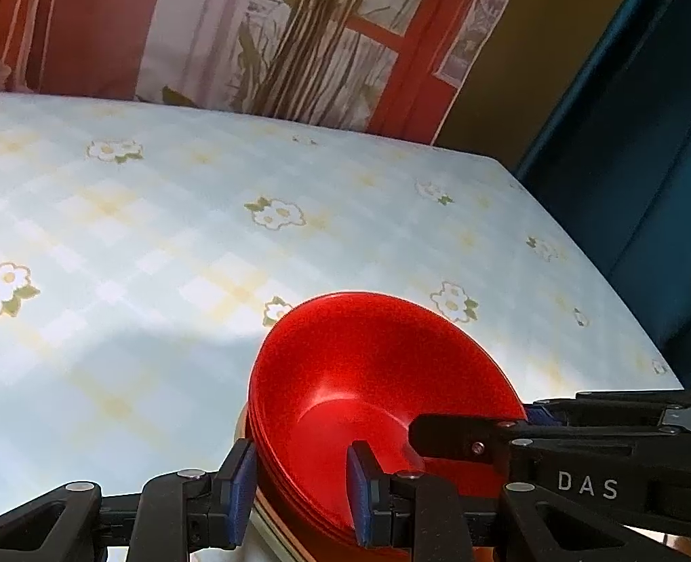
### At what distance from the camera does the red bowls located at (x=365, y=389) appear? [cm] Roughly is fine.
23 cm

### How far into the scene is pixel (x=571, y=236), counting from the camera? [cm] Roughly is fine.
66 cm

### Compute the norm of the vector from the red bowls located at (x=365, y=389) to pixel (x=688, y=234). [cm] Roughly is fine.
47 cm

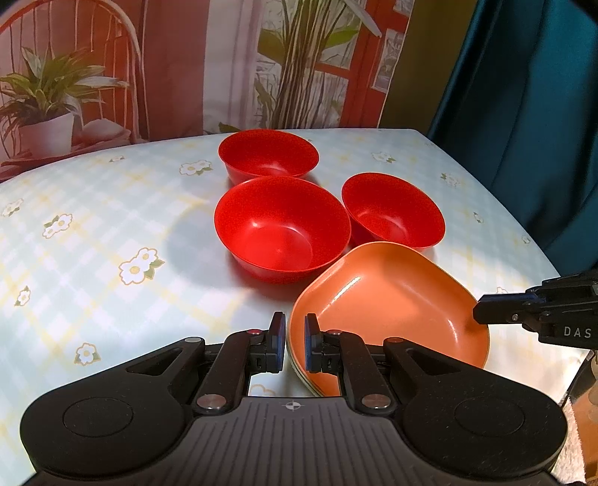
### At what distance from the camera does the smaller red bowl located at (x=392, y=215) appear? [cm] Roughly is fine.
33 cm

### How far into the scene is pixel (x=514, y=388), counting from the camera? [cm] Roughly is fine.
5 cm

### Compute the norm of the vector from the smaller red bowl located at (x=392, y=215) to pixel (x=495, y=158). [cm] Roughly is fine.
35 cm

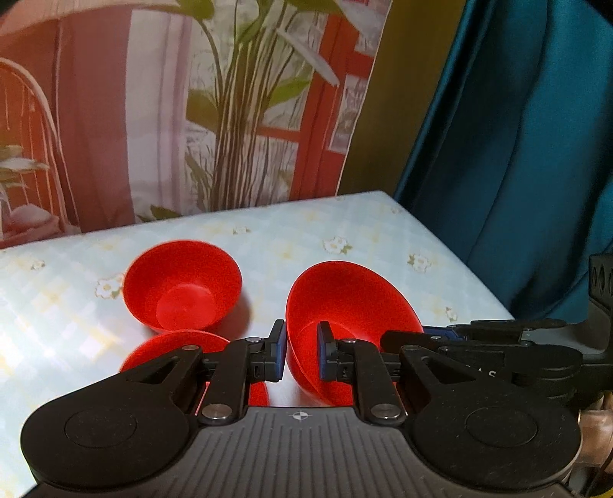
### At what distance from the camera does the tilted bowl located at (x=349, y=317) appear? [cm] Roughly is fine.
24 cm

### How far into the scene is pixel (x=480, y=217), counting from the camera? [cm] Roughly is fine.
43 cm

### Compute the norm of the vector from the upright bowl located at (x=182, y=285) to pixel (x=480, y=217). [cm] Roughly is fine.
48 cm

